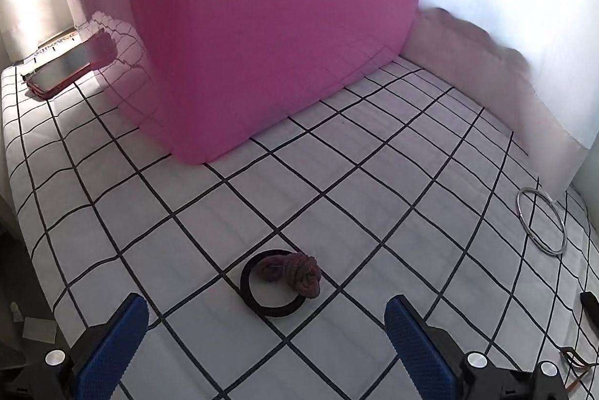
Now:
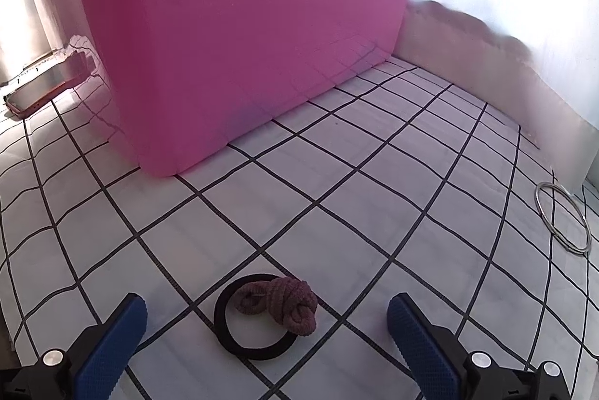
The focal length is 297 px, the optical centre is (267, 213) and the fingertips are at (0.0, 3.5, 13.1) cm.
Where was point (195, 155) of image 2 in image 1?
[223, 147]
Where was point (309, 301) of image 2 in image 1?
[316, 272]
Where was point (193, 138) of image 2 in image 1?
[223, 133]
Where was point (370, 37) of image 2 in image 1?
[380, 39]
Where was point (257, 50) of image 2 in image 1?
[282, 60]
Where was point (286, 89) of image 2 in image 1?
[302, 91]
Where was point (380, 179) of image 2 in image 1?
[377, 176]
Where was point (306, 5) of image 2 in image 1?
[326, 18]
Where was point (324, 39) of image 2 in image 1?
[338, 47]
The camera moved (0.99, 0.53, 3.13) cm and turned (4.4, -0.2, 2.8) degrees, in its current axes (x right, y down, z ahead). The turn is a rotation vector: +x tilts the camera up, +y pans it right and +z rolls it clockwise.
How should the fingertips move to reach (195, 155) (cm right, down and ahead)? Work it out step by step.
Same point in image 1: (223, 147)
Lens distortion: small
Without the rotation = (223, 147) rotated by (-4.4, 0.2, -2.8) degrees = (222, 173)
Parallax in x = 222 − 195 = 27 px
Pixels from centre = 222 − 267 = -45 px
Depth = (focal length × move right − pixels from centre × move ahead) ÷ parallax = (297 × 0.99 − (-45) × 3.13) ÷ 27 = (294.03 − (-140.85)) ÷ 27 = 434.88 ÷ 27 = 16.1 cm
Right of the camera = (x − centre x) × depth ÷ focal length = (195 − 267) × 16.1 ÷ 297 = -3.9 cm
Down from the camera = (y − centre y) × depth ÷ focal length = (155 − 213) × 16.1 ÷ 297 = -3.1 cm
Offset = (right, down, depth) − fingertips = (-3.9, -3.1, 16.1) − (0.0, 3.5, 13.1) = (-3.9, -6.6, 3.0) cm
Between the fingers? no
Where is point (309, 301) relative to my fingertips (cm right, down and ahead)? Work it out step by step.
Same point in image 1: (316, 272)
Lens distortion: small
Without the rotation = (316, 272) rotated by (-4.4, 0.2, -2.8) degrees = (321, 294)
Parallax in x = 321 − 309 = 12 px
Pixels from centre = 321 − 267 = 54 px
Depth = (focal length × move right − pixels from centre × move ahead) ÷ parallax = (297 × 0.99 − 54 × 3.13) ÷ 12 = (294.03 − 169.02) ÷ 12 = 125.01 ÷ 12 = 10.4 cm
Right of the camera = (x − centre x) × depth ÷ focal length = (309 − 267) × 10.4 ÷ 297 = 1.5 cm
Down from the camera = (y − centre y) × depth ÷ focal length = (301 − 213) × 10.4 ÷ 297 = 3.1 cm
Offset = (right, down, depth) − fingertips = (1.5, 3.1, 10.4) − (0.0, 3.5, 13.1) = (1.5, -0.4, -2.7) cm
Between the fingers? maybe
